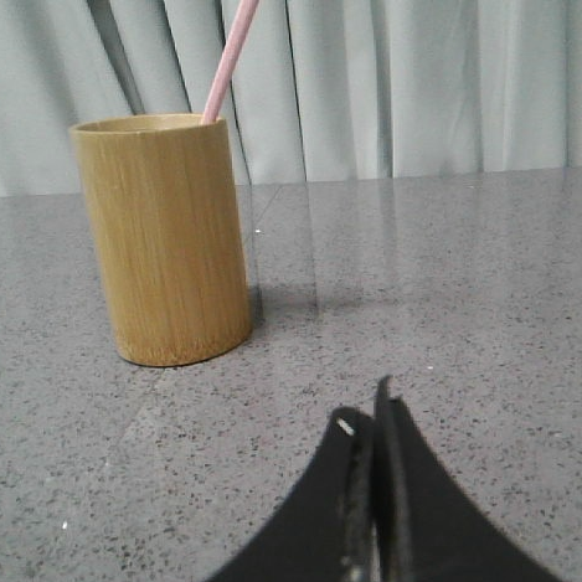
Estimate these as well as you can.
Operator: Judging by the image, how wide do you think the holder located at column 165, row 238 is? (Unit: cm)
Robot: Roughly 7.7 centimetres.
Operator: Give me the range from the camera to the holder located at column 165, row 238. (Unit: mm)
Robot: Roughly 319 millimetres.
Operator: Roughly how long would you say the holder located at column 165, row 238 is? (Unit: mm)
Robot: Roughly 151 millimetres.
